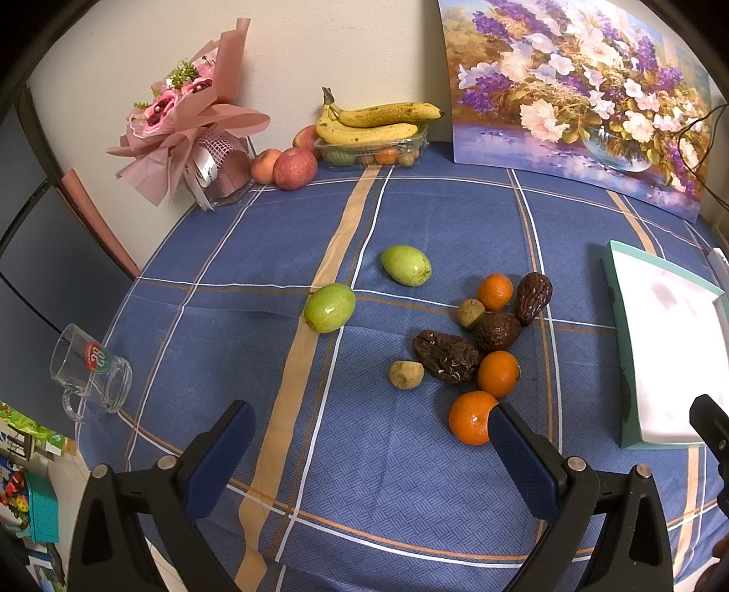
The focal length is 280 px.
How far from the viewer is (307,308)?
247 mm

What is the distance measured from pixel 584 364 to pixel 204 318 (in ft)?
1.355

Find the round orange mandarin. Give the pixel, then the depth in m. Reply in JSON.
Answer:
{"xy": [472, 417], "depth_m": 0.172}

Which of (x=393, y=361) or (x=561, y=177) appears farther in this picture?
(x=561, y=177)

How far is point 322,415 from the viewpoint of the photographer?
21.9 cm

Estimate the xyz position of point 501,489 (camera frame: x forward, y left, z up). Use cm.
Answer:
(16.2, -9.9, -12.5)

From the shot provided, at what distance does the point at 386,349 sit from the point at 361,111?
15.82 inches

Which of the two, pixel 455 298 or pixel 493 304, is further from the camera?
pixel 455 298

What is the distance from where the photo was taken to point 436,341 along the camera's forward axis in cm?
21.5

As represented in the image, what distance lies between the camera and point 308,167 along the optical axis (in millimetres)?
397

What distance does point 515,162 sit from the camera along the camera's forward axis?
1.174 feet

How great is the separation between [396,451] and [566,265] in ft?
0.869

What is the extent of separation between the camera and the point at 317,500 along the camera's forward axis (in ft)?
0.591

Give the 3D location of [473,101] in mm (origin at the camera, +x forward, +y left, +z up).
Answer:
(307, -160, 334)

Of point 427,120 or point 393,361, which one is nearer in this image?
point 393,361

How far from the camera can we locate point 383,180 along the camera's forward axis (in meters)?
0.388

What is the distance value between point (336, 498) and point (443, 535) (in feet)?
0.279

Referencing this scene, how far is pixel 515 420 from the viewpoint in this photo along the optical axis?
8.4 cm
